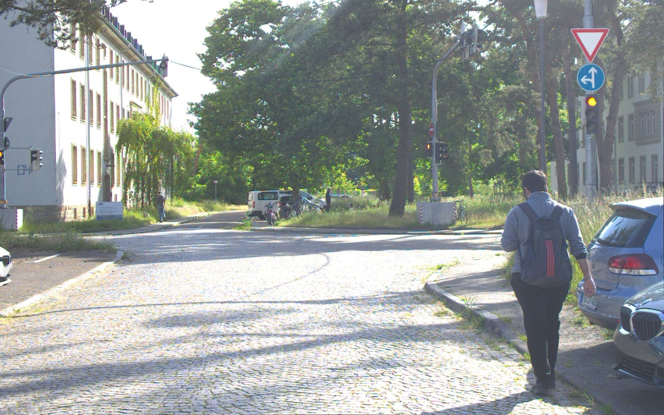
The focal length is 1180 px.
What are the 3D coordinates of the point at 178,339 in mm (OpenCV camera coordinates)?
(-1569, 1407, 12308)

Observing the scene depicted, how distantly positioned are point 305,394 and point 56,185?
167ft

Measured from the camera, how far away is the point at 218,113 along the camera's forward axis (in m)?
67.1

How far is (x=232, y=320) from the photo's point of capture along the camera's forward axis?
14.2m

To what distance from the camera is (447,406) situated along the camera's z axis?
855cm

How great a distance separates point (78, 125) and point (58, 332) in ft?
161

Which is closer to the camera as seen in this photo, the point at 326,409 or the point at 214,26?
the point at 326,409

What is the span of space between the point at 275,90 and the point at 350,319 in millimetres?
51177

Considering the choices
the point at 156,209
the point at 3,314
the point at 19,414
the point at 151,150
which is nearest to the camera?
the point at 19,414

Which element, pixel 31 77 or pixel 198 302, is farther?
pixel 31 77

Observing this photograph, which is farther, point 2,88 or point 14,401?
point 2,88

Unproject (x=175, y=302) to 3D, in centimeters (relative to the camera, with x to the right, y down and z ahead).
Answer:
(-216, 137, 1660)

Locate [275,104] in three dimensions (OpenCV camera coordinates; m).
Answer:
(-3.14, -5.63, 68.24)

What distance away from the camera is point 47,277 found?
21.8 m

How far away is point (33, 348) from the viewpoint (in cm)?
1187

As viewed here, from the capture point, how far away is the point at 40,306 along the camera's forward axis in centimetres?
1734

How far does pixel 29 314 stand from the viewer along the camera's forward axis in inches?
638

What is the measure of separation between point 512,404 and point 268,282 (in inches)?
447

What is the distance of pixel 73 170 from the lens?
59.4 meters

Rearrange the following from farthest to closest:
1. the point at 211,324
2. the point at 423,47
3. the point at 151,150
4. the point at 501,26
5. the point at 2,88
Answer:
the point at 151,150 > the point at 2,88 > the point at 423,47 > the point at 501,26 > the point at 211,324

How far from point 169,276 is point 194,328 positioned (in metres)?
9.07

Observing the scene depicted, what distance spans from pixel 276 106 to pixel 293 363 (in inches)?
2134

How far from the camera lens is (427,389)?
9228 mm
